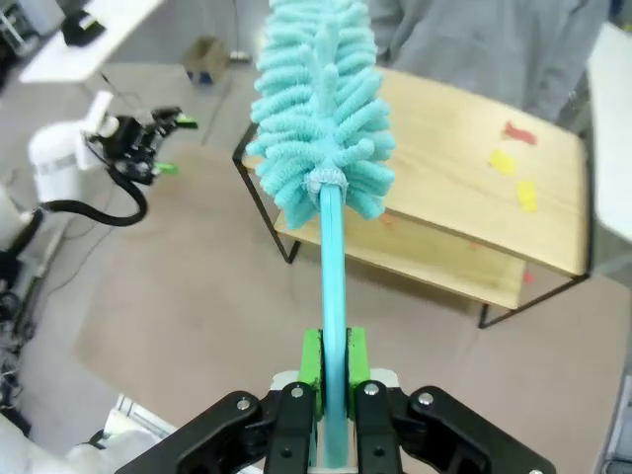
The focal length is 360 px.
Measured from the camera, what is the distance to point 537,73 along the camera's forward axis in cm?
52.2

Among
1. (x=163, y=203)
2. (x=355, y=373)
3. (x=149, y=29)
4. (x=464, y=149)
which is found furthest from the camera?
(x=149, y=29)

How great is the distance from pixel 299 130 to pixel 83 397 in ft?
3.60

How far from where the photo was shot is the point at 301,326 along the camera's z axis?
656 millimetres

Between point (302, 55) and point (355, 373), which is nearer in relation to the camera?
point (355, 373)

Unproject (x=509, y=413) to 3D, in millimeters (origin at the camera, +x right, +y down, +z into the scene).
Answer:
(359, 293, 518)

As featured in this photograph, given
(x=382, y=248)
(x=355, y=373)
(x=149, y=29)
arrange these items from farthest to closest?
(x=149, y=29) > (x=382, y=248) > (x=355, y=373)

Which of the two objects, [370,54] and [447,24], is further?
[447,24]

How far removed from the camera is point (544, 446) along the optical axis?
0.48 m

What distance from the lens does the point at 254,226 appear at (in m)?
0.75

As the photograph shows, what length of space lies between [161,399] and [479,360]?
0.62 m

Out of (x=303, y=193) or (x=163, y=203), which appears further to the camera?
(x=163, y=203)

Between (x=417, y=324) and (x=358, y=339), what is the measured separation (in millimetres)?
520

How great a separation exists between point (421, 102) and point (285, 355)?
0.48m

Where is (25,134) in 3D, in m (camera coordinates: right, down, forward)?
(-1.234, -0.495, 1.189)

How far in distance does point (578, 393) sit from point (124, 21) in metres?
1.56

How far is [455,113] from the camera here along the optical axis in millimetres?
372

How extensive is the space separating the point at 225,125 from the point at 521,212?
0.77 metres

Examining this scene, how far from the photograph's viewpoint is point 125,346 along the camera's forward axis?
27.99 inches

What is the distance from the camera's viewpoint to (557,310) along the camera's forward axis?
1.820 ft

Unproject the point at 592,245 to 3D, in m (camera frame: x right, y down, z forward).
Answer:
(0.299, -0.002, 0.291)

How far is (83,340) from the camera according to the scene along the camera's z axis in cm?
73.6

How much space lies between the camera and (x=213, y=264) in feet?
2.42
